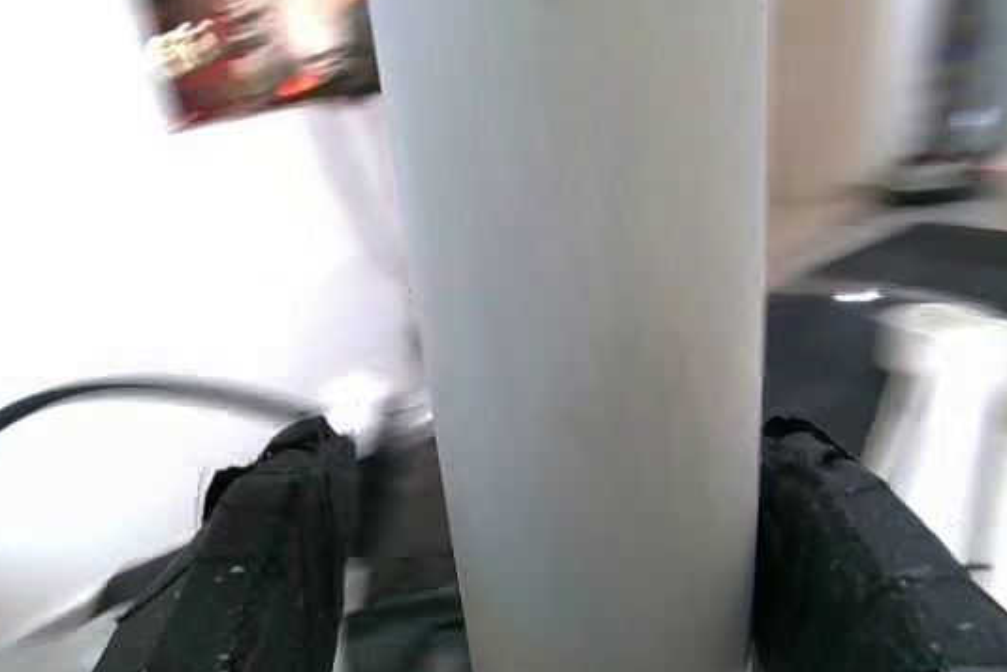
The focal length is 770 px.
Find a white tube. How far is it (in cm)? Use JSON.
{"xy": [575, 66], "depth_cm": 5.7}
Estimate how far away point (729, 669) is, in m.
0.081
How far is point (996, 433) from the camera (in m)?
0.399
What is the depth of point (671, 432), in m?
0.068
